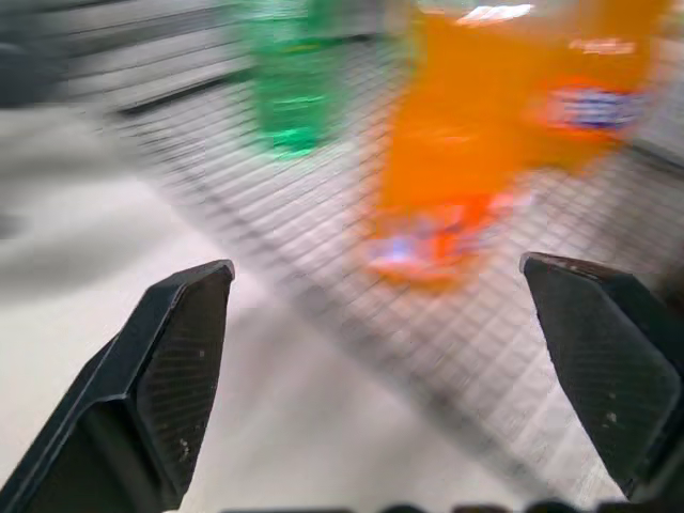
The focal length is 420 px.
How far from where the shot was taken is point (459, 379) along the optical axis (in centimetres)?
17.1

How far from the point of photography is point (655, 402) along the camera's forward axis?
60mm

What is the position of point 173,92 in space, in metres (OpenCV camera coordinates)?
(-0.122, -0.122, 0.316)

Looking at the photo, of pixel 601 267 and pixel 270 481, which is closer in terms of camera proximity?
pixel 601 267

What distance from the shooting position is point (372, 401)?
0.539ft

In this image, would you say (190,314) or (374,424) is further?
(374,424)

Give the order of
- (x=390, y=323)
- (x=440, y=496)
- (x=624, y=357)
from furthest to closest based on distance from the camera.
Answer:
(x=390, y=323)
(x=440, y=496)
(x=624, y=357)

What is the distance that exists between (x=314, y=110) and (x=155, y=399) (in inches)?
8.69

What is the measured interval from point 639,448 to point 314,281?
0.151 metres

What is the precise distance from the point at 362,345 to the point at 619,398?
119 millimetres

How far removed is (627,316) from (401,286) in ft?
0.454

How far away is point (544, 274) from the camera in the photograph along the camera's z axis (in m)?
0.092

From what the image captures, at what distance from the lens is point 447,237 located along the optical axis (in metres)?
0.176

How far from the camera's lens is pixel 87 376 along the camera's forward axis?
6.0 centimetres

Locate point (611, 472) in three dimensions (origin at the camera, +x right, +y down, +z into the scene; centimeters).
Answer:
(4.7, 3.8, 7.2)

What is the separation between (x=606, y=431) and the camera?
0.073m

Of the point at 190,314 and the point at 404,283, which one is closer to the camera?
the point at 190,314

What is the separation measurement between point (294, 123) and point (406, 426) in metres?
0.182

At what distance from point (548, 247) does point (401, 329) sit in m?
0.103

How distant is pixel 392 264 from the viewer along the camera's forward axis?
0.194 metres

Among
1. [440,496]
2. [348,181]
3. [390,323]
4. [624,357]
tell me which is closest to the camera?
[624,357]

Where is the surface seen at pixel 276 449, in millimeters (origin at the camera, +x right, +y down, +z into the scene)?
(-21, 69, 150)

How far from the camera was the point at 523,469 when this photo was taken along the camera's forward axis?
148mm
